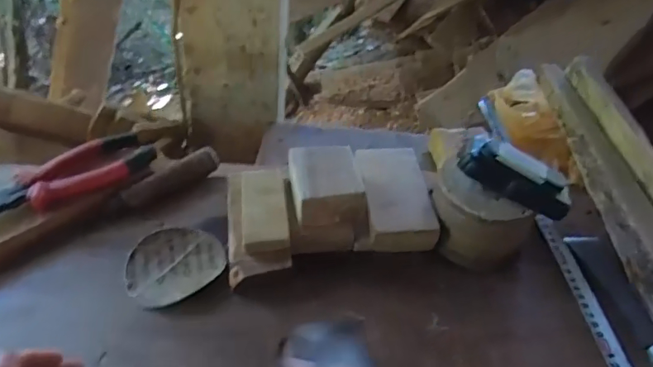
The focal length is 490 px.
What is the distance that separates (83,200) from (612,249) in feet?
1.801

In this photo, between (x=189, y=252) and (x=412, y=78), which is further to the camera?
(x=412, y=78)

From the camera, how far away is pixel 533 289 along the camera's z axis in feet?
1.536

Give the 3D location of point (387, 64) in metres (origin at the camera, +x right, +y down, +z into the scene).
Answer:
(0.300, -0.586, 2.410)

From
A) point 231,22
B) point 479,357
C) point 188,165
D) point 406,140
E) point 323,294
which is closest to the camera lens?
point 479,357

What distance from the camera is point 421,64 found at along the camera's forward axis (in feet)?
7.327

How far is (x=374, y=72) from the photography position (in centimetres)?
241.8

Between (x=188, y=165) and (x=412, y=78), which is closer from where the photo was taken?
(x=188, y=165)

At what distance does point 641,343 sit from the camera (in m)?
0.422

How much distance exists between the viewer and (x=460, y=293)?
475 millimetres

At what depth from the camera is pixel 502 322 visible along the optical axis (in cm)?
44.5

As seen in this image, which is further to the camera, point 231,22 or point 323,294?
point 231,22

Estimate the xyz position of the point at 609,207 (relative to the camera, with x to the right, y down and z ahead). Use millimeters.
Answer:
(317, 27, 546)

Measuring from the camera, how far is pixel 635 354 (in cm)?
41.9

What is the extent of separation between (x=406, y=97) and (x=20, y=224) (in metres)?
1.795

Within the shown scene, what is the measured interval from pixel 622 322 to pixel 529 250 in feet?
0.333

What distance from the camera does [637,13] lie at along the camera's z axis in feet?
5.520

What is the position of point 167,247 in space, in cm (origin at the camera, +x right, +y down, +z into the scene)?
(-15.7, 6.3, 48.2)

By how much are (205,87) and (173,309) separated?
43.0 centimetres

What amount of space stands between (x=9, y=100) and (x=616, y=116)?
0.756m

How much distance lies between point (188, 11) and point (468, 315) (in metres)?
0.547

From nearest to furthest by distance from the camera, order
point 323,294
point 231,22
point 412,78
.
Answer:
point 323,294 → point 231,22 → point 412,78

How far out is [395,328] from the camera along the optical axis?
1.431 feet
